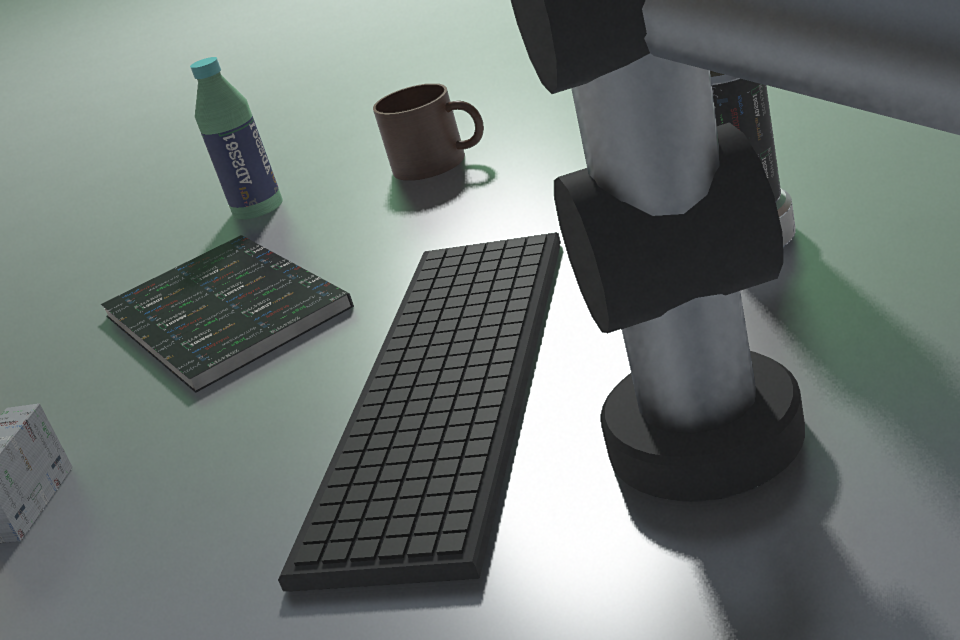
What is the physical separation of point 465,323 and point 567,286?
10.3 centimetres

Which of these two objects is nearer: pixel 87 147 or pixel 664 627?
pixel 664 627

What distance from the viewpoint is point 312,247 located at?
1213 millimetres

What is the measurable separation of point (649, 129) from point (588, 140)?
0.040 m

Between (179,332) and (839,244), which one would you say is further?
(179,332)

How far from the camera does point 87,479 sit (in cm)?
92.9

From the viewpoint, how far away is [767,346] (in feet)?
2.801

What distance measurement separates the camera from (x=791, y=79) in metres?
0.556

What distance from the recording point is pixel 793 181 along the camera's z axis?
1070 mm

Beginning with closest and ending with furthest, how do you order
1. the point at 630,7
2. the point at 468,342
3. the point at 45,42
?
the point at 630,7
the point at 468,342
the point at 45,42

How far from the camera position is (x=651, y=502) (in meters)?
0.738

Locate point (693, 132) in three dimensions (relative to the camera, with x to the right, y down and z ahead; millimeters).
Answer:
(114, -100, 632)

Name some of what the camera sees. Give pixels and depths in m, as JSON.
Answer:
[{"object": "keyboard", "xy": [431, 425], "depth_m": 0.842}, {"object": "bottle", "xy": [234, 144], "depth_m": 1.283}]

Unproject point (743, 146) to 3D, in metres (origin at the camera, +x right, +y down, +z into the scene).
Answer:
(0.148, -0.098, 0.667)

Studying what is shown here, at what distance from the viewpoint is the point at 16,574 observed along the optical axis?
841 millimetres

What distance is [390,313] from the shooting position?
1044 millimetres

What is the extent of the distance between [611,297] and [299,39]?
1.443 metres

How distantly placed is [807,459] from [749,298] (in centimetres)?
20.8
